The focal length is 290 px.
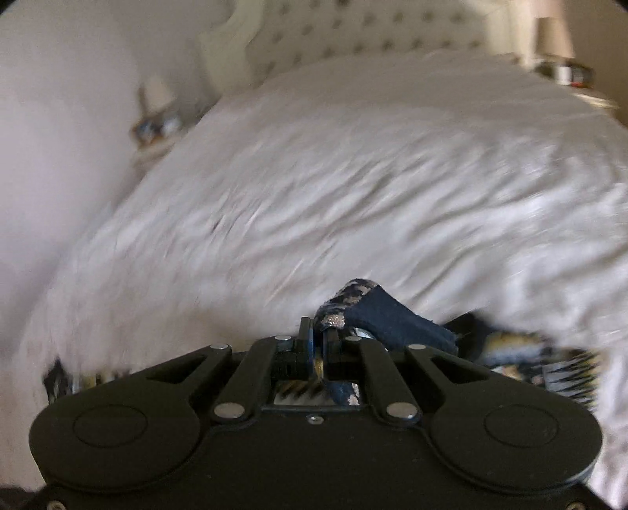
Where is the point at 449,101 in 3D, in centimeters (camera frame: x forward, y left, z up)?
(74.9, -41.1, 48.5)

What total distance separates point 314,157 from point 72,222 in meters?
1.313

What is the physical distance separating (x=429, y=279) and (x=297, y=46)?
4.710 ft

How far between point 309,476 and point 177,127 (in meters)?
1.827

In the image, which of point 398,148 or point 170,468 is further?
point 398,148

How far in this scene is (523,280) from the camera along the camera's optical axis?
0.979 ft

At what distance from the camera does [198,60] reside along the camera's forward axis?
4.356ft

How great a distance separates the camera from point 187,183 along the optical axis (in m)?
0.706

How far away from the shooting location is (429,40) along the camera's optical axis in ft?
3.602

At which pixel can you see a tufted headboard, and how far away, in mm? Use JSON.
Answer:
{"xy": [354, 35], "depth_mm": 1148}

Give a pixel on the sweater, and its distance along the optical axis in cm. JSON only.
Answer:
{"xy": [530, 361], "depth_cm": 22.9}

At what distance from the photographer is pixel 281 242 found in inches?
17.87

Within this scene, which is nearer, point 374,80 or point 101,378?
point 101,378

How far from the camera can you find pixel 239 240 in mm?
478

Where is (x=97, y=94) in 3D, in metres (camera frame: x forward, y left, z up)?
(1.118, 1.263, 0.933)

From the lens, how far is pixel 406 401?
0.058m

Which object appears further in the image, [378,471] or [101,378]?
[101,378]

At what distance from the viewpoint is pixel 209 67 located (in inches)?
51.81

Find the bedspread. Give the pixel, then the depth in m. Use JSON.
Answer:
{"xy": [354, 197], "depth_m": 0.498}

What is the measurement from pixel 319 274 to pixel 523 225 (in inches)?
12.40
